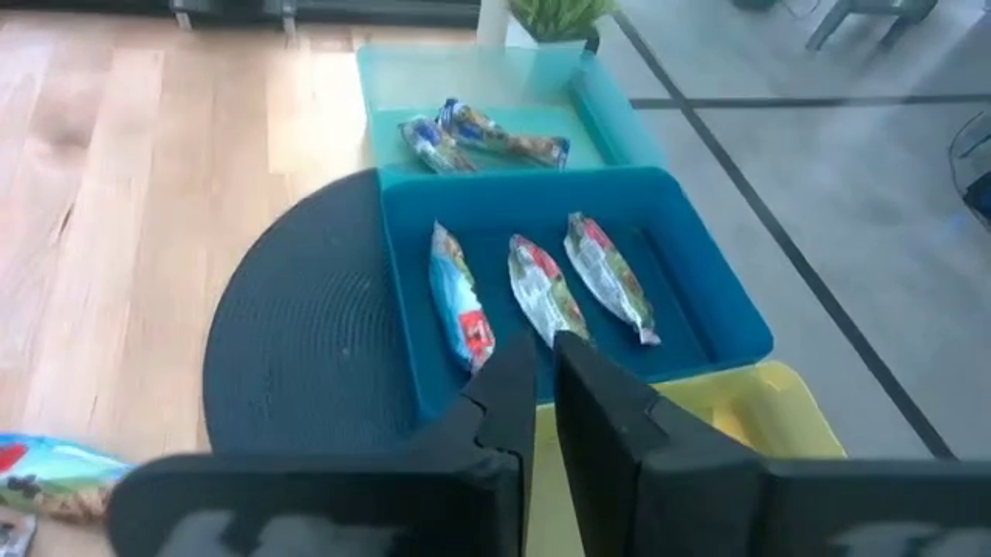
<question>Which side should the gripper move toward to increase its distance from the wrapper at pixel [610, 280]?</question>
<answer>Left</answer>
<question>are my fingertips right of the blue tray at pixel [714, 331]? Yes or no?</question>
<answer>No</answer>
